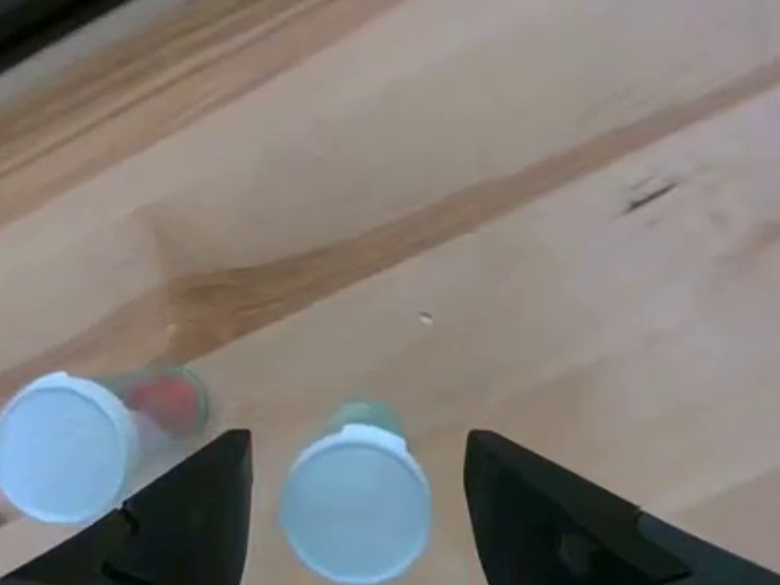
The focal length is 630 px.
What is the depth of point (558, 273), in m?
0.154
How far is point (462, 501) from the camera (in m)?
0.160
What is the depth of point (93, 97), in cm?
16.1
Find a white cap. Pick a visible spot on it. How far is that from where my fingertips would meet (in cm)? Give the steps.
Where the fingertips would meet: pixel (371, 461), depth ≈ 11.0 cm
White cap: pixel (66, 427), depth ≈ 10.8 cm
Ahead = object depth - fingertip depth = 10.8 - 11.0 = -0.2 cm
Right of the fingertips ≈ -5.3 cm
Down from the fingertips ≈ -0.6 cm
Total distance = sqrt(ahead^2 + right^2 + down^2) = sqrt((-0.2)^2 + (-5.3)^2 + (-0.6)^2) = 5.3 cm
